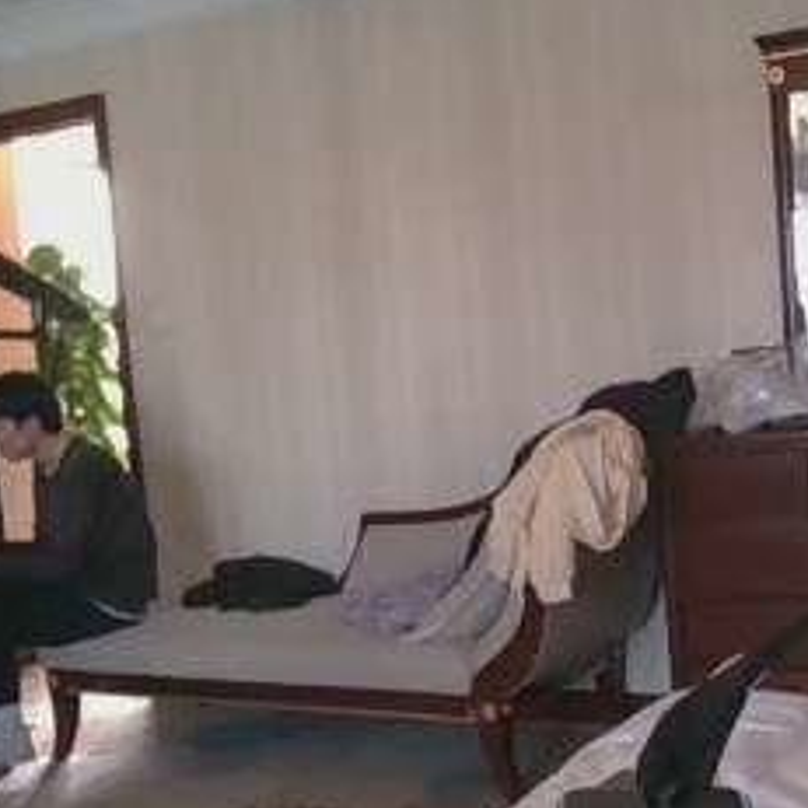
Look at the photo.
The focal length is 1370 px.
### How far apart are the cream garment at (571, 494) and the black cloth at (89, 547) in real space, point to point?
My estimate is 1.632 meters.

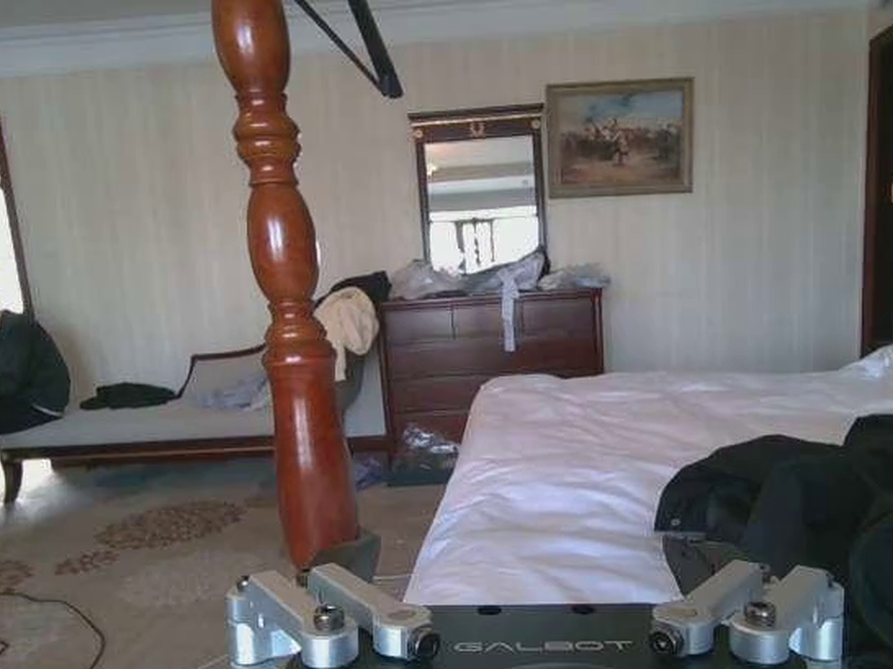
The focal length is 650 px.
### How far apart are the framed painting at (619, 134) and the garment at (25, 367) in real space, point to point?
My estimate is 3.358 meters.

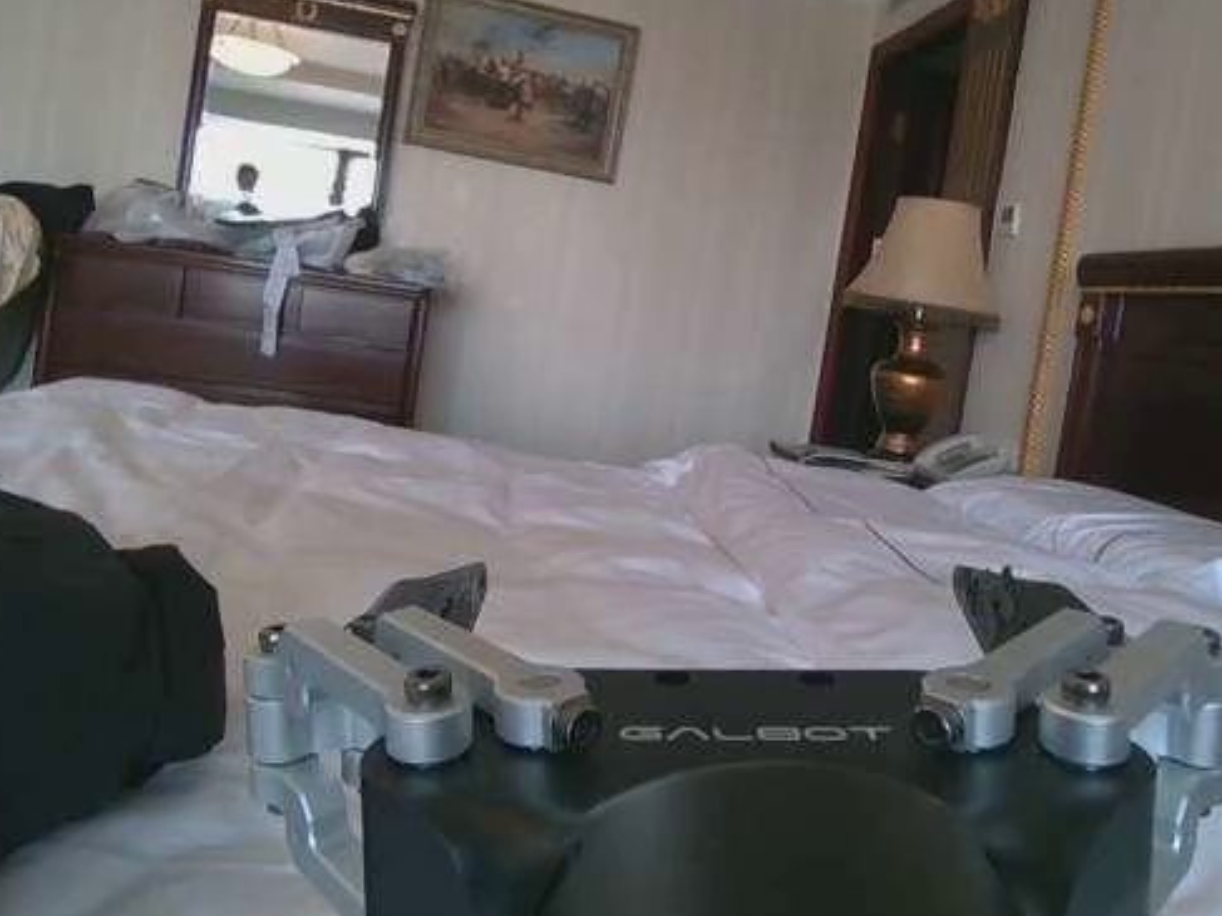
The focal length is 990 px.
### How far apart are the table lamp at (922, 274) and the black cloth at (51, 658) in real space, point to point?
My estimate is 2.404 meters.

